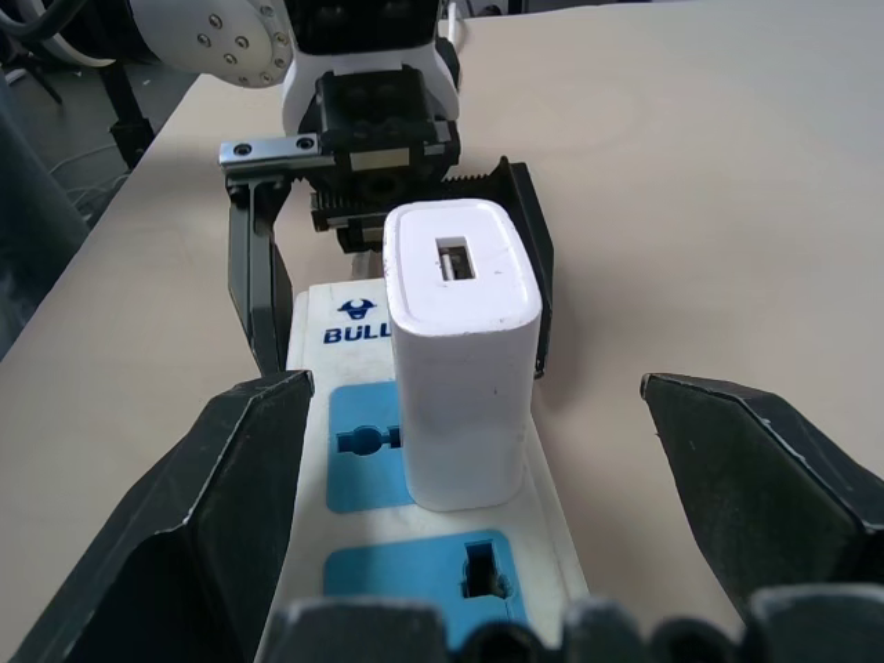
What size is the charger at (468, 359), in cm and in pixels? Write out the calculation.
Physical size ≈ 6.2 cm
Endpoints: (456, 201), (481, 508)
Size in the image = √((481 - 456)² + (508 - 201)²) = 308 px
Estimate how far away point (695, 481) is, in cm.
8.7
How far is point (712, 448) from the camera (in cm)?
8.1
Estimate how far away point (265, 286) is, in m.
0.15
